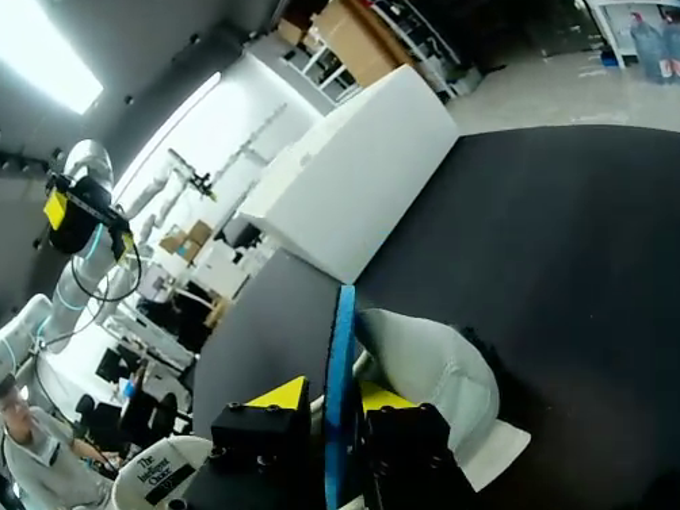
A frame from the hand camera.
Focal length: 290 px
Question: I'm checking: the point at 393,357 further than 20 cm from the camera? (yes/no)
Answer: no

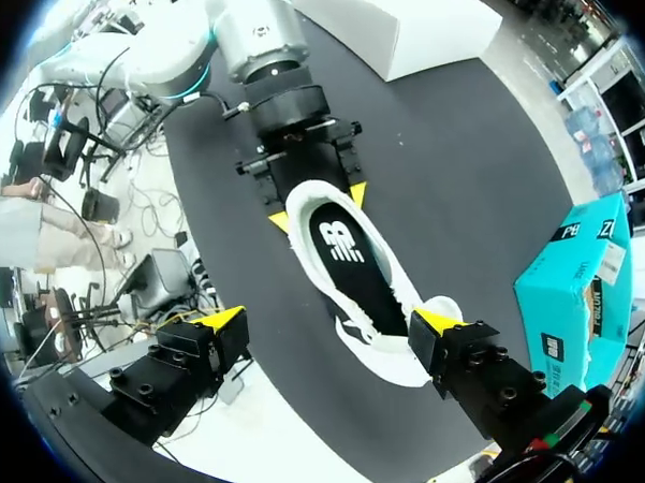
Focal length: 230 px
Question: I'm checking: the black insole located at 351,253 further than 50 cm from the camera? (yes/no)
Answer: no

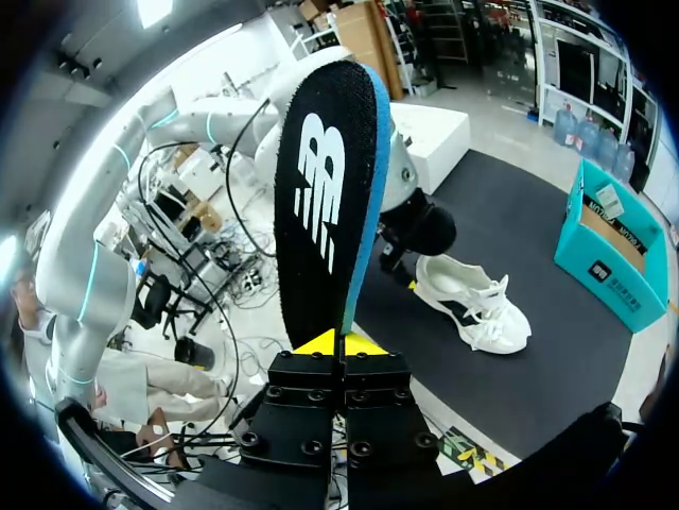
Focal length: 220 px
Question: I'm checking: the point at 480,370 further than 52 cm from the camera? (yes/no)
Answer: no

